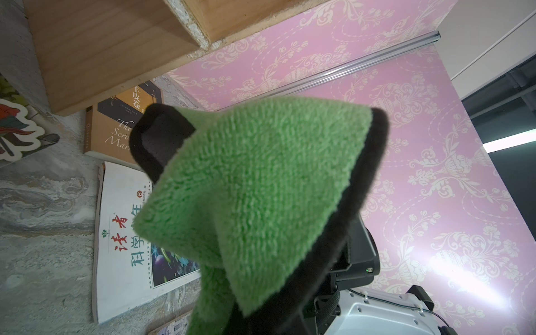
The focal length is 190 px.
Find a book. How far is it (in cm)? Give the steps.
Pixel: (138, 271)
Edge pixels: (98, 192), (150, 300)
Span in the image = sqrt((150 - 98)**2 + (300 - 192)**2) = 120 px
Physical span ~ 16.4 cm
Depth = focal length * physical span / span in the image = 190 * 16.4 / 120 = 26.0 cm
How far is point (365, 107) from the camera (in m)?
0.063
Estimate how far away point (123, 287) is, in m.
0.248
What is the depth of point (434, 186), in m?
0.681
